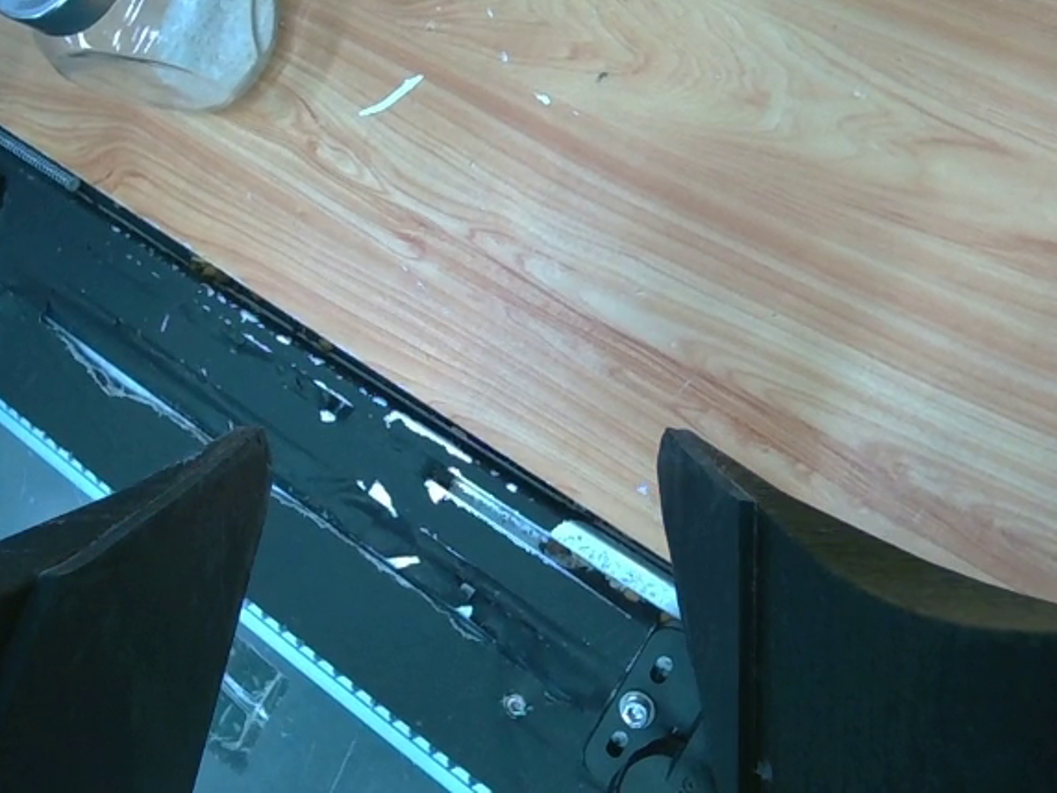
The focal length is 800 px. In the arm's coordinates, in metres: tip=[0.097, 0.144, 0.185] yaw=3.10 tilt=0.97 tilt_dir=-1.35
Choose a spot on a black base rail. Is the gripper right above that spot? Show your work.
Black base rail: pixel (328, 514)
Going straight down, the gripper lands at: (637, 418)
Offset right in the picture ≈ -0.140 m
Offset up in the picture ≈ -0.045 m
Picture right, in the arm's axes = (cos(yaw), sin(yaw)) = (cos(3.10), sin(3.10)) = (-0.999, 0.042)
Picture up, in the arm's axes = (-sin(yaw), cos(yaw)) = (-0.042, -0.999)
Move = offset right × picture right + offset up × picture up = -0.140 × (-0.999, 0.042) + (-0.045) × (-0.042, -0.999) = (0.142, 0.039) m
Target = tip + move = (0.097, 0.144) + (0.142, 0.039) = (0.239, 0.183) m
Distance to move = √(0.142² + 0.039²) = 0.147 m
Lined up (within 0.02 m)? 0.147 ≥ 0.02, so no
